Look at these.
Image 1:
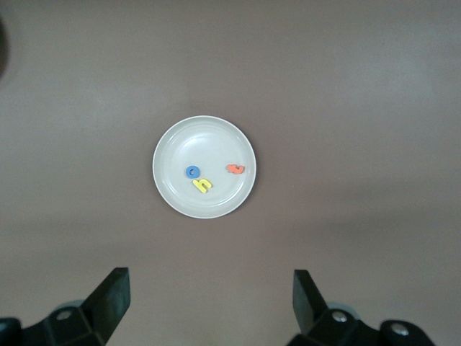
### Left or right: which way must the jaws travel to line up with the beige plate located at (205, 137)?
left

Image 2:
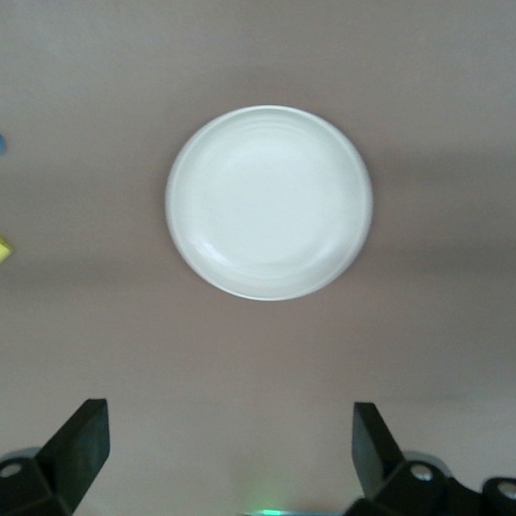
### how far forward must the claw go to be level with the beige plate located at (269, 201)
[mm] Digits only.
274

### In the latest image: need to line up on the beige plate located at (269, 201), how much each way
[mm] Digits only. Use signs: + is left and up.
[-21, +88]

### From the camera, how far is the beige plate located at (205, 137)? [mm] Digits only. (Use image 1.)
543

